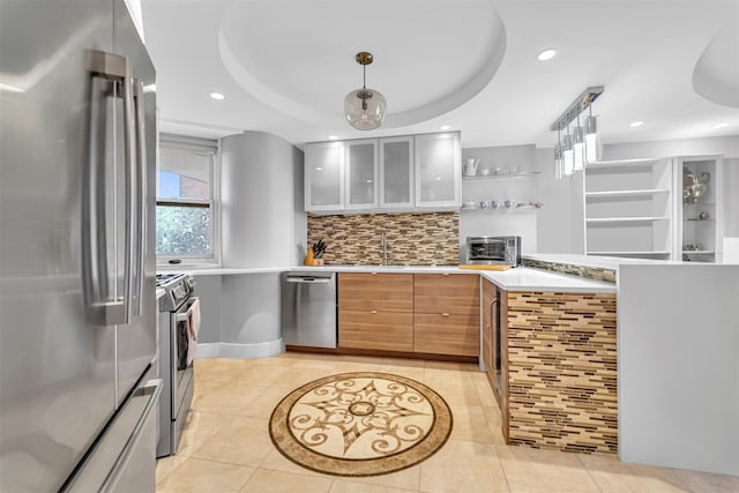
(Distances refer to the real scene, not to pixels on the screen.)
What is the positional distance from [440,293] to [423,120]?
5.66 feet

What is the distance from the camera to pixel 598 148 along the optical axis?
91.6 inches

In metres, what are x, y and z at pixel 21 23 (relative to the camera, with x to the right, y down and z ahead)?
(-0.49, -0.32, 0.44)

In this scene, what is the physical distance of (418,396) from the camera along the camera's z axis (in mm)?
2369

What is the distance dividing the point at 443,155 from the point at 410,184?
0.47m

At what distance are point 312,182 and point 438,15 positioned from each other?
2.23 metres

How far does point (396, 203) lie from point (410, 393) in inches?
76.8

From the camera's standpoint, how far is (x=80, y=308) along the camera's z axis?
58cm

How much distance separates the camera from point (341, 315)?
3.28 metres

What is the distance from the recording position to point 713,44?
7.80 ft

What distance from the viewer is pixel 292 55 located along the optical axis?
224 cm

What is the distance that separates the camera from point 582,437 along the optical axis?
1729mm

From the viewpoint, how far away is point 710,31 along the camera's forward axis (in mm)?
1812

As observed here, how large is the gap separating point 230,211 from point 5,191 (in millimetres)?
3143

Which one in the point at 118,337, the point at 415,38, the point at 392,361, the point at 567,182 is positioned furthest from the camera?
the point at 567,182

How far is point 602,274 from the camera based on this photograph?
1.93 m

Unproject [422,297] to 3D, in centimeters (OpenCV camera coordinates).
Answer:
(53, 51, 314)

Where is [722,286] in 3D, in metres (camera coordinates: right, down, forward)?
(1.75, 0.20, 1.55)

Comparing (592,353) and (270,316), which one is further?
(270,316)

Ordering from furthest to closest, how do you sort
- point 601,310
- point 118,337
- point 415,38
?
1. point 415,38
2. point 601,310
3. point 118,337

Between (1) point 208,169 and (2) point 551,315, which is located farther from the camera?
(1) point 208,169

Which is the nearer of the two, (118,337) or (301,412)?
(118,337)

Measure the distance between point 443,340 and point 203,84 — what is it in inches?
118
